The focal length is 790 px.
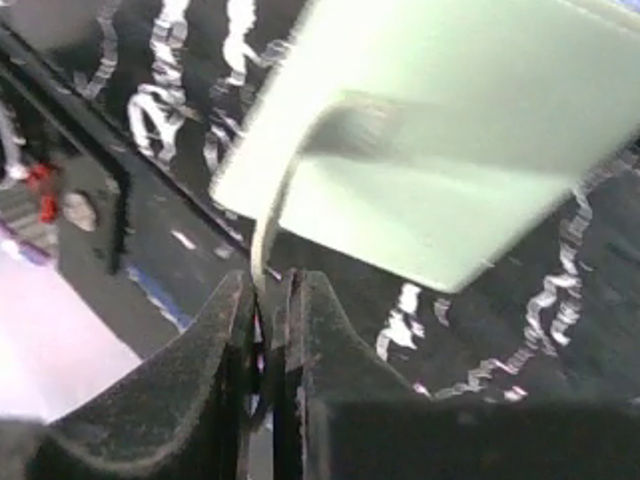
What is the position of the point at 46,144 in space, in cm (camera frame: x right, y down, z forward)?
(-13.5, -4.7, 38.3)

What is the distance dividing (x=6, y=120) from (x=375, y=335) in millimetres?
224

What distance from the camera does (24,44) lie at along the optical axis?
0.374 m

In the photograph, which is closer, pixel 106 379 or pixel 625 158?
pixel 625 158

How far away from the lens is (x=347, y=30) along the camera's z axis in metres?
0.145

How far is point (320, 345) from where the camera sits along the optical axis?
101mm

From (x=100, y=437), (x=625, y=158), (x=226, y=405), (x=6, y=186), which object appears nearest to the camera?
(x=100, y=437)

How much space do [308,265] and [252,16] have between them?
0.294ft

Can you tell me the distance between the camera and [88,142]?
1.179 ft

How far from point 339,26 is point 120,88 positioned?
202 mm

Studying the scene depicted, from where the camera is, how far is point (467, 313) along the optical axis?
23.8 centimetres

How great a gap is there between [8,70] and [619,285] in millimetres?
307

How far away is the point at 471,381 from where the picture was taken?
0.248 metres

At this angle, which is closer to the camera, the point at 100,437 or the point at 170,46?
the point at 100,437

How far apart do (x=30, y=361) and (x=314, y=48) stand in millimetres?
466

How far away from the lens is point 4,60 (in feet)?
1.267

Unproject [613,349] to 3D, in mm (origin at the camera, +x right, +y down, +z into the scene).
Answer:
(77, 28, 207)

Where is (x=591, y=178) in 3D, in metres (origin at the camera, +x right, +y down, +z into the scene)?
(0.066, -0.015, 0.191)

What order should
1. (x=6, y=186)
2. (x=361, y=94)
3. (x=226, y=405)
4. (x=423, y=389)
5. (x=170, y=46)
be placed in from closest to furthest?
(x=226, y=405) < (x=361, y=94) < (x=423, y=389) < (x=170, y=46) < (x=6, y=186)

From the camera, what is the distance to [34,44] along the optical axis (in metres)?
0.362

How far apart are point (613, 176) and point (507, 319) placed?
0.192ft

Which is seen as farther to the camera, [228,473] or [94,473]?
[228,473]

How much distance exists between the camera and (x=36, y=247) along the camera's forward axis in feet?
1.499
